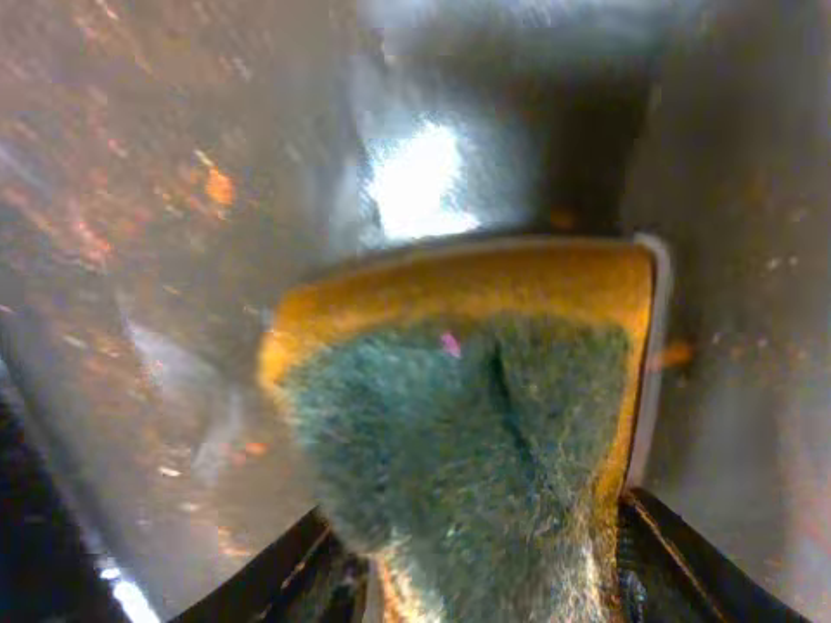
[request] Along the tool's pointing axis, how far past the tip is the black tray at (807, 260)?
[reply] 0.010 m
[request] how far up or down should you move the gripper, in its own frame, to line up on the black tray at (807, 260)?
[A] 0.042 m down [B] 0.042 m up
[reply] B
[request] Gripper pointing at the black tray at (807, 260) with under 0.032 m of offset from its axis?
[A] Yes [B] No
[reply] B
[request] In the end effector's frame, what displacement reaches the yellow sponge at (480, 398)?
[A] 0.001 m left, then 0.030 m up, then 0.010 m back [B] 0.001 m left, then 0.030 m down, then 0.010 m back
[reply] A
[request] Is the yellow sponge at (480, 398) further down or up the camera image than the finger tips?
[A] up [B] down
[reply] A
